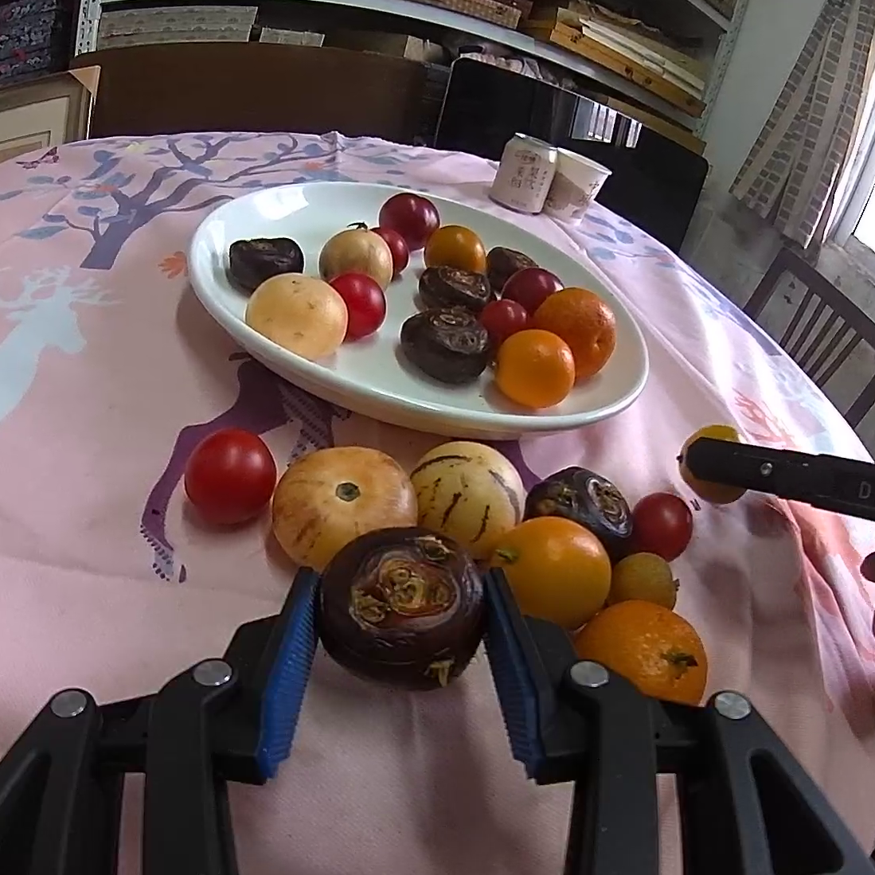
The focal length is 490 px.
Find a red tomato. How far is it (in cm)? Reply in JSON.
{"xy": [231, 473], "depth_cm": 14.0}
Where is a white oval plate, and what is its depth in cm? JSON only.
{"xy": [284, 211], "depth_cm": 28.1}
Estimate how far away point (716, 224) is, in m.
1.303
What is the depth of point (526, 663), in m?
0.081
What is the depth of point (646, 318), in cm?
35.9
